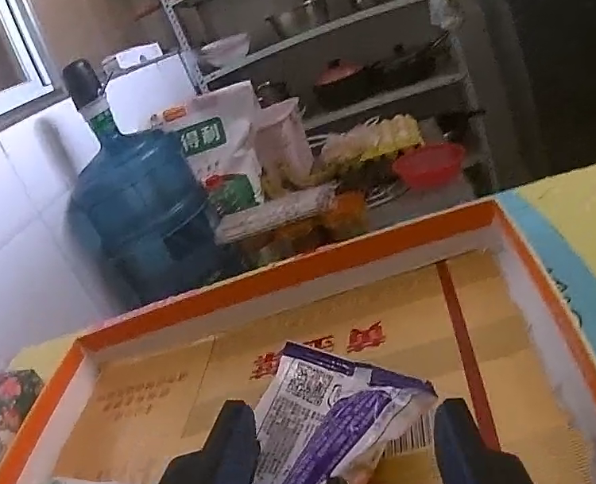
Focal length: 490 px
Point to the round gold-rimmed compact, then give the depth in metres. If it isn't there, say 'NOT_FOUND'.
NOT_FOUND
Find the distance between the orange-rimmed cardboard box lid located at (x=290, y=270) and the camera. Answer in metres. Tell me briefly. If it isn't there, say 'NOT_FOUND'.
0.287 m.
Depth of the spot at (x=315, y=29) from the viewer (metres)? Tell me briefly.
Approximately 1.793 m.
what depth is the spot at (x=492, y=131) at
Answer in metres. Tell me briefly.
About 2.067 m.
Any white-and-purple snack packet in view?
Yes
